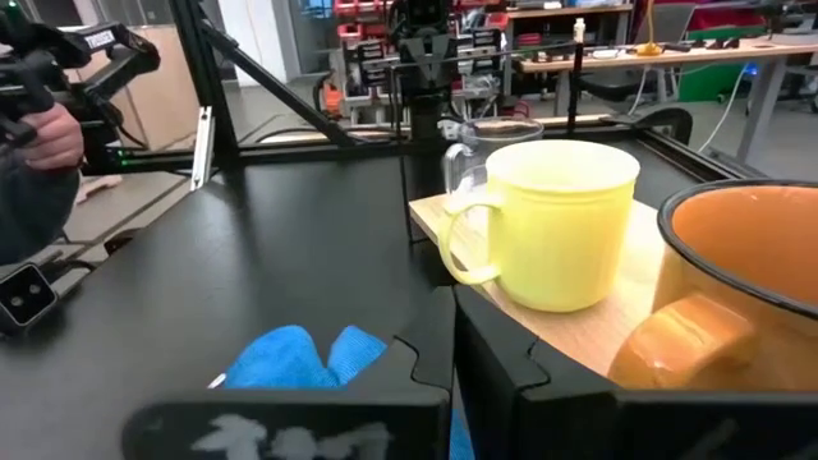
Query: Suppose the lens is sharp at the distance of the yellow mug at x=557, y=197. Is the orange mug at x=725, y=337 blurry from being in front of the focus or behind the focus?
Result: in front of the focus
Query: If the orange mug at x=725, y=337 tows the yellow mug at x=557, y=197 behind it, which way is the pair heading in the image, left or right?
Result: right
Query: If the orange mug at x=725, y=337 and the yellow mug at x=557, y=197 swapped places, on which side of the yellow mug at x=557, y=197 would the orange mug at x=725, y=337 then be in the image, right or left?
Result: left
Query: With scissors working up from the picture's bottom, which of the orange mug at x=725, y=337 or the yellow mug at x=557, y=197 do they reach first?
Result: the orange mug
